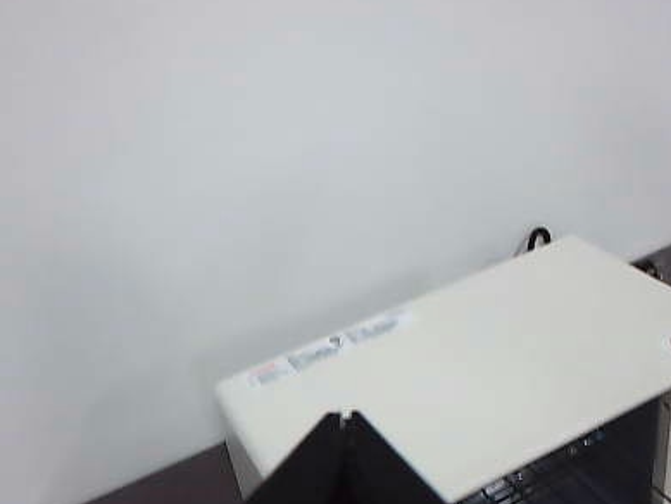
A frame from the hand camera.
Q: I need to know which of the oven at column 502, row 366 and pixel column 100, row 408 is farther from the camera.
A: pixel column 100, row 408
Q: Looking at this photo, is pixel column 407, row 47 or pixel column 54, row 52 farther from where the picture was taken?
A: pixel column 407, row 47
Q: What depth does the camera see pixel column 590, row 354 at (cm)?
A: 57.5
